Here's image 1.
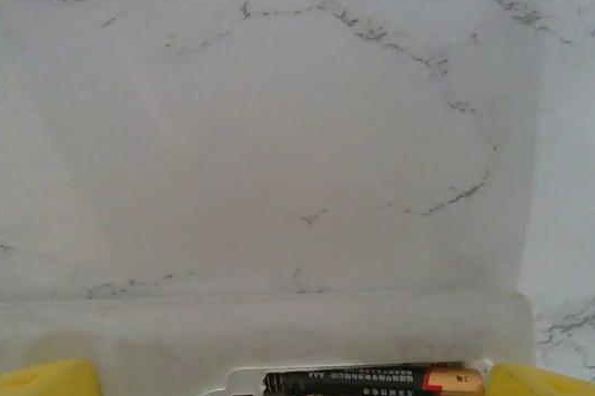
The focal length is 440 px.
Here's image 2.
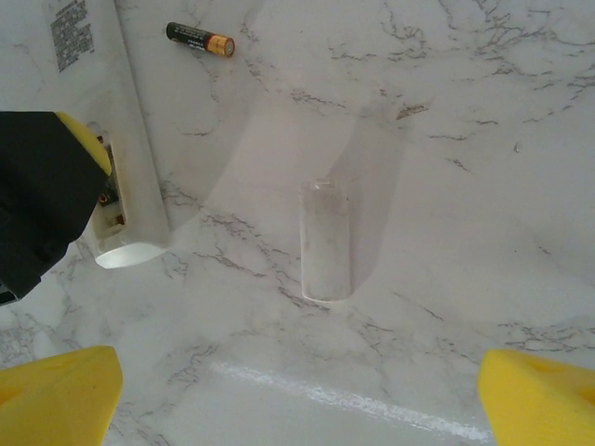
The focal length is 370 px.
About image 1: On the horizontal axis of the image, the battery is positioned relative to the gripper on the right.
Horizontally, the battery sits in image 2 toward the left.
